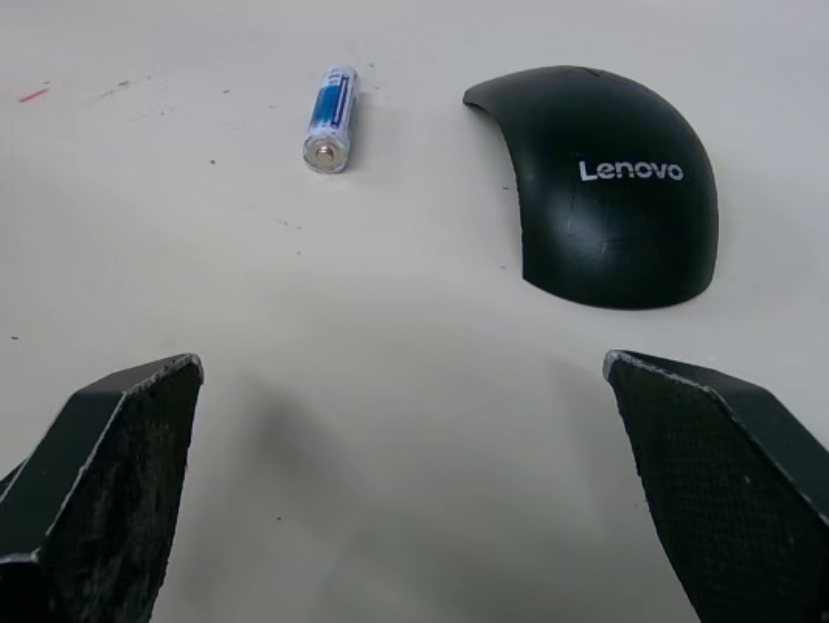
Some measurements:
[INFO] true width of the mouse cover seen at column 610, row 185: 5 centimeters
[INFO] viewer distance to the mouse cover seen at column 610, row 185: 15 centimeters
